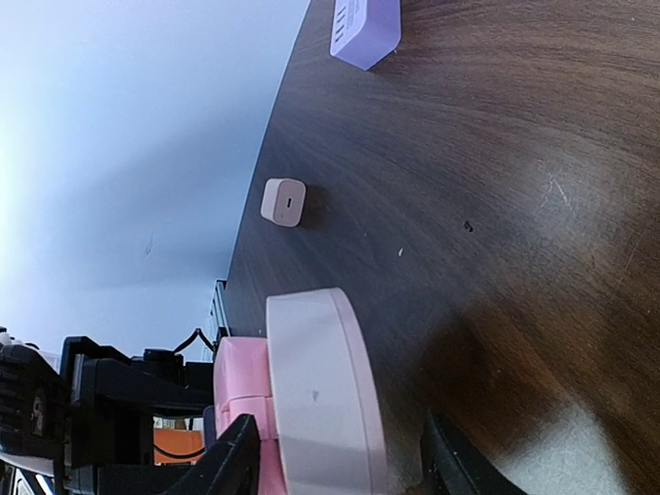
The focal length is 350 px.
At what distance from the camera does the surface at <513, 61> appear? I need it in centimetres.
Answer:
13.3 centimetres or so.
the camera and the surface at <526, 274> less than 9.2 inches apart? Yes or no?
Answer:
Yes.
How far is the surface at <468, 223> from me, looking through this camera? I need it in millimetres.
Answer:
152 millimetres.
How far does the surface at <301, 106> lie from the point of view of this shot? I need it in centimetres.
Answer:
Maybe 36.8 centimetres.
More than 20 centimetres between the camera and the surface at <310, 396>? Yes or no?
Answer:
No.
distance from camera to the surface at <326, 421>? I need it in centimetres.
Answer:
It's about 8.3 centimetres away.
